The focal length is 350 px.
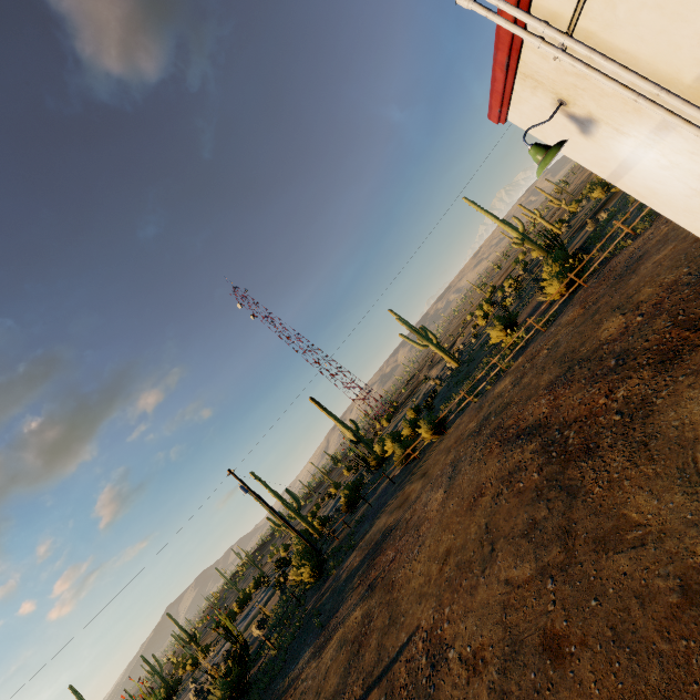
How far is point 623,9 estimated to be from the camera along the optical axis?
2503mm

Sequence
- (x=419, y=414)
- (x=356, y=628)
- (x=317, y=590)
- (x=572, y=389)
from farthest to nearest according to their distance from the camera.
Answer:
(x=419, y=414)
(x=317, y=590)
(x=356, y=628)
(x=572, y=389)

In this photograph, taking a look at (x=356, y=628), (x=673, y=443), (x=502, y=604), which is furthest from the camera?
(x=356, y=628)

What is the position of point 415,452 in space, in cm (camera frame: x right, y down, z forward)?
(410, 632, 2179)

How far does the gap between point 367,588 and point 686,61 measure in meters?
14.8

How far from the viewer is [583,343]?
10.9 meters

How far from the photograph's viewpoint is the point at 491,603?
627cm

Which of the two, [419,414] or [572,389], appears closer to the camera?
[572,389]

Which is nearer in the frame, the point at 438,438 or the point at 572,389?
the point at 572,389

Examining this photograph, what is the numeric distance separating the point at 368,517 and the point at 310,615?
620cm

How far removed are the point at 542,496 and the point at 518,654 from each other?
2925mm

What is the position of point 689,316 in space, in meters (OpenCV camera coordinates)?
(6.81, -0.67, 7.11)

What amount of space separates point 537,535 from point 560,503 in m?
0.72

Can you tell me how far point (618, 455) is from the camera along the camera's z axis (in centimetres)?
601

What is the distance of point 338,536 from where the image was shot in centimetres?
2600

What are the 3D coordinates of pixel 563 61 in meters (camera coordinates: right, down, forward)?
(2.00, -2.70, 3.33)

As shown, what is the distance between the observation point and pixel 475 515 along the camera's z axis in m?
9.14

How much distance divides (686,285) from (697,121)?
22.6 ft

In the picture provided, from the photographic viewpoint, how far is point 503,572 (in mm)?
6531

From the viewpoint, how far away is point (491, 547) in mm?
7430

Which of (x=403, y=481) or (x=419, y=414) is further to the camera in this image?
(x=419, y=414)

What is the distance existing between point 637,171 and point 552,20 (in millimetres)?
2148

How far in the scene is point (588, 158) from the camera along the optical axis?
4.61 m
